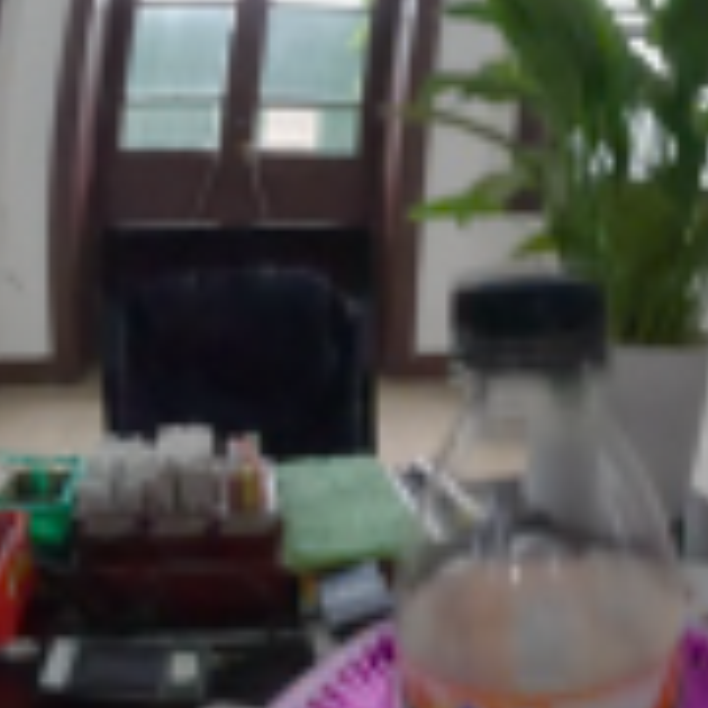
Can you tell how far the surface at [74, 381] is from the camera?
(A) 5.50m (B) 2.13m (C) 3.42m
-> (C)
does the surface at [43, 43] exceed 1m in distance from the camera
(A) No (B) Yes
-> (B)
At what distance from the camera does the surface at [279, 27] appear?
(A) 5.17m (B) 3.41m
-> (B)
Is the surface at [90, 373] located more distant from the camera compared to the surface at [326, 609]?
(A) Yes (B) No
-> (A)
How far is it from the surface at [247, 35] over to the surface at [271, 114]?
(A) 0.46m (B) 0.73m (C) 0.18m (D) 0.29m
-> (A)
